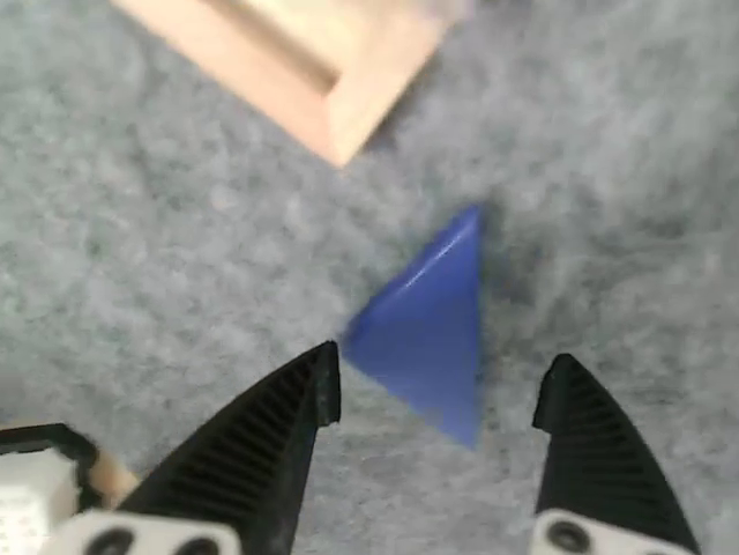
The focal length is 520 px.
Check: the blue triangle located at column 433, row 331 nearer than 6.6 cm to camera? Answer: no
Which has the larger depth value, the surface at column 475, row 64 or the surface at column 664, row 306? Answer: surface at column 664, row 306
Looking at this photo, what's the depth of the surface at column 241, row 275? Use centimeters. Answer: 12.8
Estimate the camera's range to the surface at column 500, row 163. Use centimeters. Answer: 10.8
